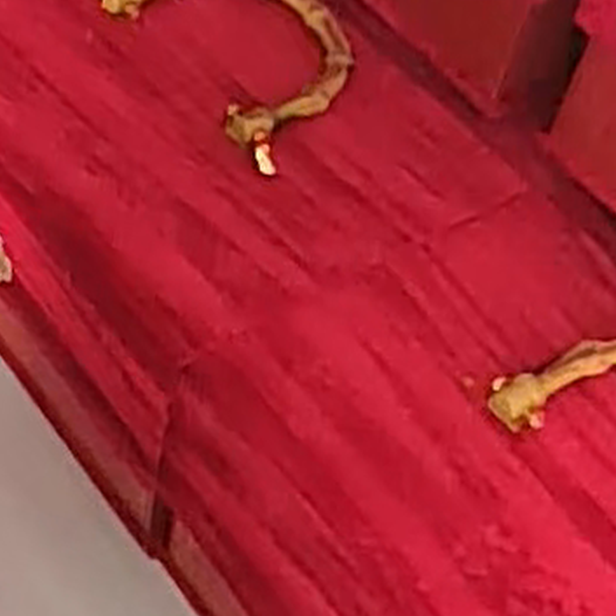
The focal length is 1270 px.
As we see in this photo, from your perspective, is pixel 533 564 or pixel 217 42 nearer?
pixel 533 564

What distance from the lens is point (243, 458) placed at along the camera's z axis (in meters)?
0.53

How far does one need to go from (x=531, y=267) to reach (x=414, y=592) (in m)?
0.18

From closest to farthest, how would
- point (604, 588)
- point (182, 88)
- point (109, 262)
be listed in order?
point (604, 588)
point (109, 262)
point (182, 88)

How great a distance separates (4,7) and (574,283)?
0.32 meters

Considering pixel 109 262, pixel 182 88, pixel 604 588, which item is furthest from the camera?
pixel 182 88

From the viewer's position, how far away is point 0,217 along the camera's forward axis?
620mm

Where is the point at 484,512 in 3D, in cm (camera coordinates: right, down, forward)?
(7.0, 8.2, 51.7)

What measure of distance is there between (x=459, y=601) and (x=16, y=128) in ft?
0.99

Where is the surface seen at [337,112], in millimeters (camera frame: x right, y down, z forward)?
(14, -99, 653)

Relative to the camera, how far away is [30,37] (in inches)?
25.26

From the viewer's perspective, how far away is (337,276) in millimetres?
582

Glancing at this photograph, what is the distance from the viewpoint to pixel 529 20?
65.5cm

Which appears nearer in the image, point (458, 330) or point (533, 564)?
point (533, 564)

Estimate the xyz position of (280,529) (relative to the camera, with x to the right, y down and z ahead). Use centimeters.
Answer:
(-1.2, 9.2, 52.4)

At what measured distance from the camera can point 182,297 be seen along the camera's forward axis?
1.827 feet

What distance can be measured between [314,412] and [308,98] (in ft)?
0.57

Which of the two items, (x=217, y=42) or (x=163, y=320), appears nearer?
(x=163, y=320)

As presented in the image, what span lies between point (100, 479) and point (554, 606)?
270 mm

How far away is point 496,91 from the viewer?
2.178 ft

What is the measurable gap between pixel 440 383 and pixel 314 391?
56mm

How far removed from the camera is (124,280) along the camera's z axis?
56.6 cm

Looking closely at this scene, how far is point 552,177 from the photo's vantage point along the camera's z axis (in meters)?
0.63
